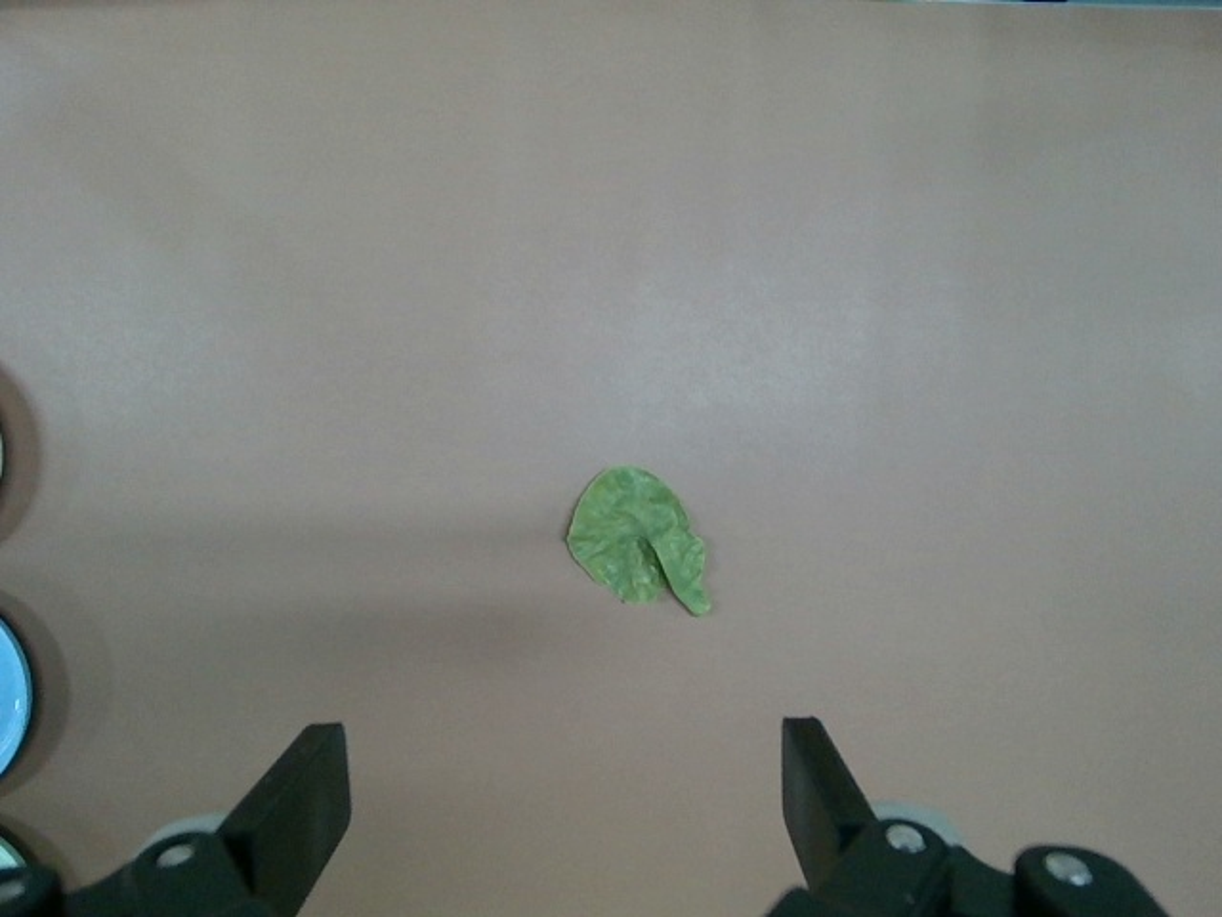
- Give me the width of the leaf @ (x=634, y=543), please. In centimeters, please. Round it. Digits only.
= 9
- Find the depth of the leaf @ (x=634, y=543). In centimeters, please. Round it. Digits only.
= 63
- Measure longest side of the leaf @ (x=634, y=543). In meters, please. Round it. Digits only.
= 0.15
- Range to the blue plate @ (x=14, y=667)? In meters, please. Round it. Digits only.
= 0.61
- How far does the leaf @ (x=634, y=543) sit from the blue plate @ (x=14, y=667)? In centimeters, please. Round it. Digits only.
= 53
